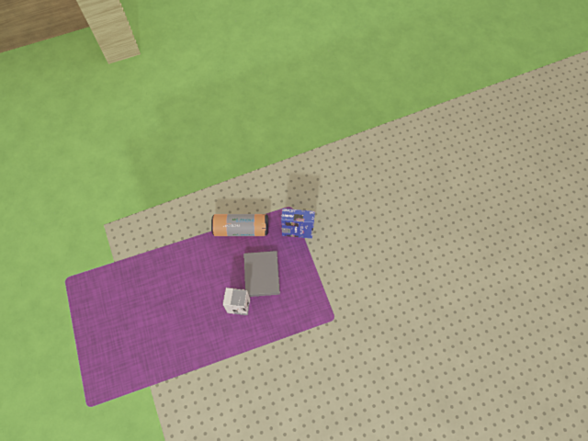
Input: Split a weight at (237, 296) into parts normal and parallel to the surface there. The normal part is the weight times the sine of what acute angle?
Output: 90 deg
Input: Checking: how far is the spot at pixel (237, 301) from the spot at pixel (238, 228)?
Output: 18.9 cm
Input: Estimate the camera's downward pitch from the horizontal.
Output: 67 deg
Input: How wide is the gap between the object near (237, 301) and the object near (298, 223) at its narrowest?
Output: 17.5 cm
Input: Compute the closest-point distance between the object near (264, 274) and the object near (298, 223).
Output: 4.7 cm
